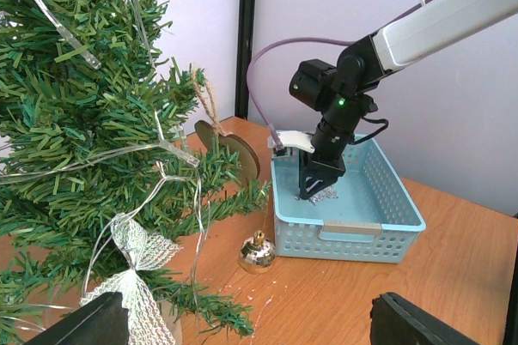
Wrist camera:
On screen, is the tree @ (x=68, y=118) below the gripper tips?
no
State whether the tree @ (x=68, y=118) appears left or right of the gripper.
left
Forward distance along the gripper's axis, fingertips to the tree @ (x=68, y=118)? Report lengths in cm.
roughly 13 cm
